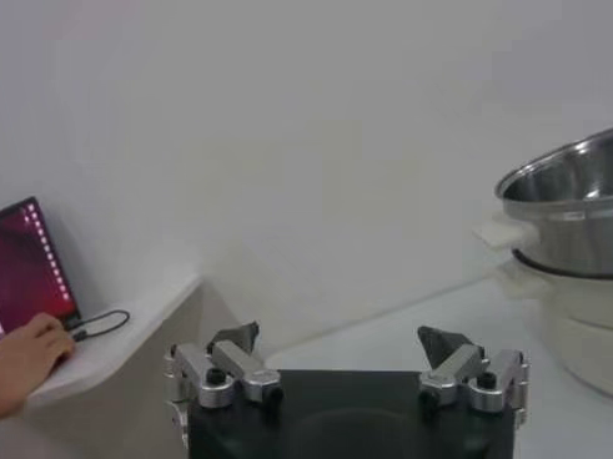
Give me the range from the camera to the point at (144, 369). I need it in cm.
roughly 86.4 centimetres
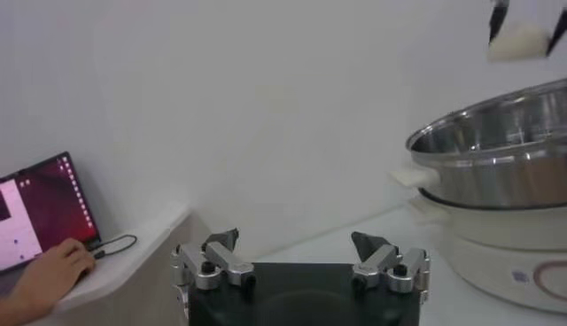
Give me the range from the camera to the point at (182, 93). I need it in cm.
roughly 72.4 centimetres
